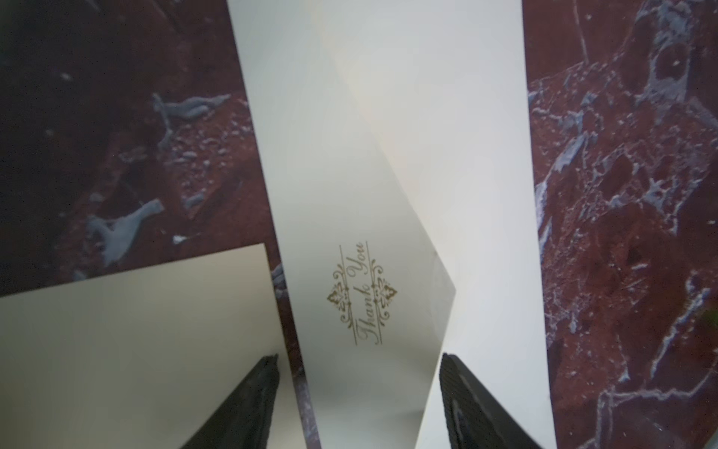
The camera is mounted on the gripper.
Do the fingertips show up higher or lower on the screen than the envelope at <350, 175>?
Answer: Lower
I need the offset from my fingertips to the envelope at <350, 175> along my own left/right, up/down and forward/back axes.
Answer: Left: 0.3 centimeters; up: 6.0 centimeters; forward: 3.2 centimeters
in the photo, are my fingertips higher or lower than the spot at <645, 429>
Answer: Higher
